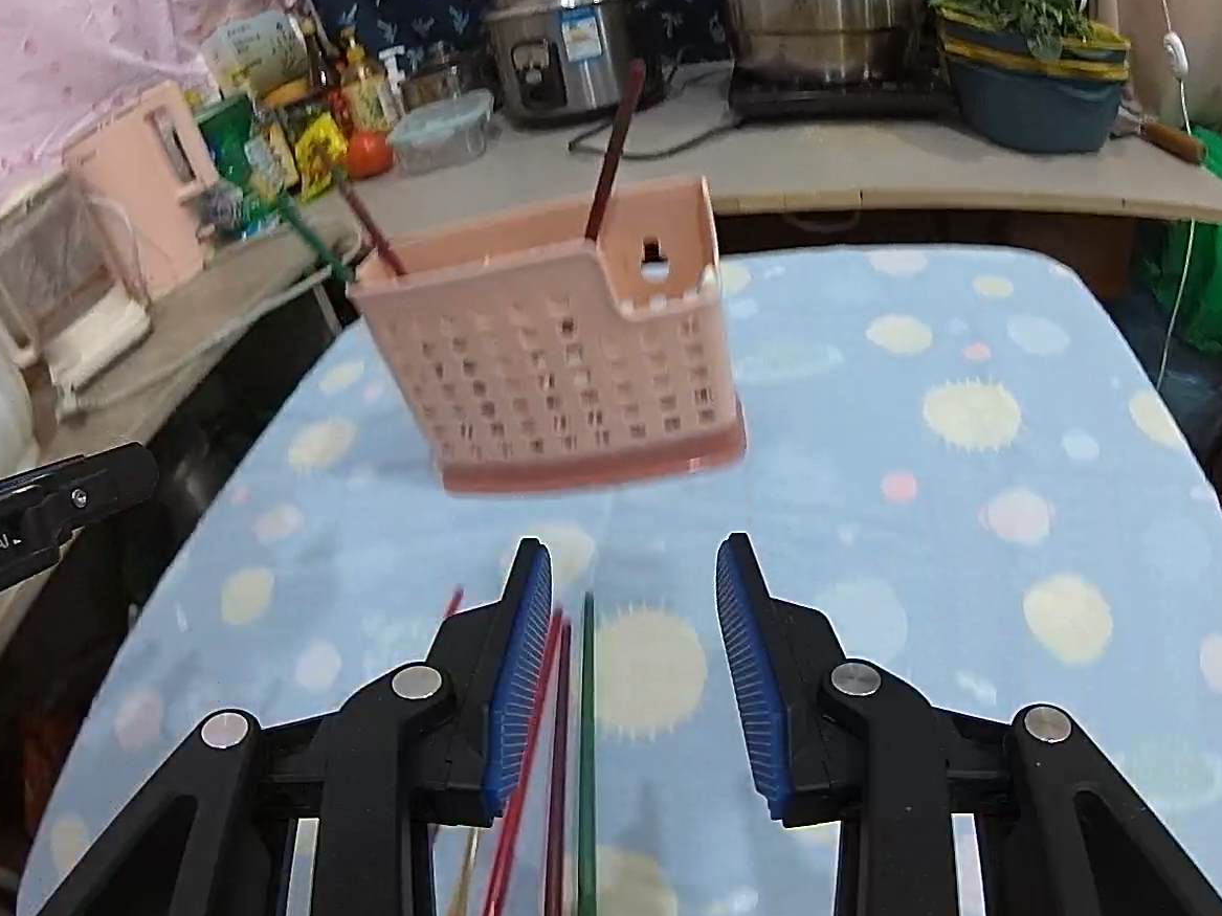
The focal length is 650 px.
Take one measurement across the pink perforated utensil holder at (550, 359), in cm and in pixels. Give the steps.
Actual span ≈ 15.8 cm
Edge pixels: (524, 208), (569, 487)
Apparent span = sqrt((569 - 524)^2 + (487 - 208)^2) = 283 px
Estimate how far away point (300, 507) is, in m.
0.406
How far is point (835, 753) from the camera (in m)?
0.066
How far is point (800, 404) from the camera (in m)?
0.385
